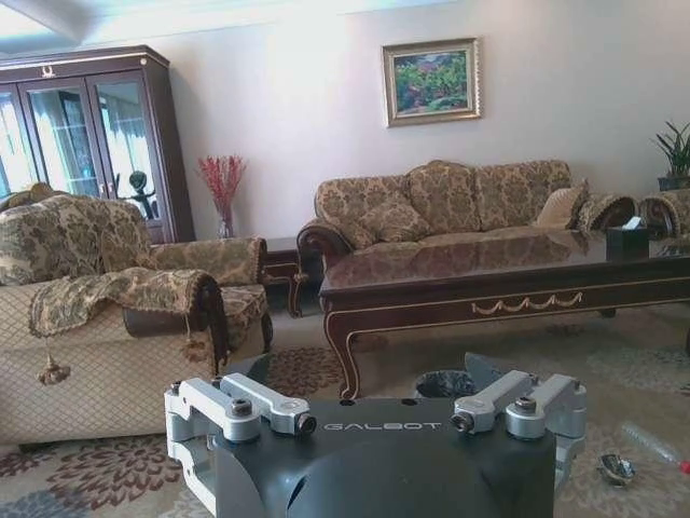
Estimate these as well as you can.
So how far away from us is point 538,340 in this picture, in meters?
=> 2.250 meters.
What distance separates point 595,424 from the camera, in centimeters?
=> 147.9 centimeters.
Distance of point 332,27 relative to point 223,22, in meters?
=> 0.895 meters.
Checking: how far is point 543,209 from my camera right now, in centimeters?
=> 324.9 centimeters.
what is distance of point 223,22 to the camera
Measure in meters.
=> 3.459 meters.
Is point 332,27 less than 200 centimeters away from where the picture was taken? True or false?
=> False.
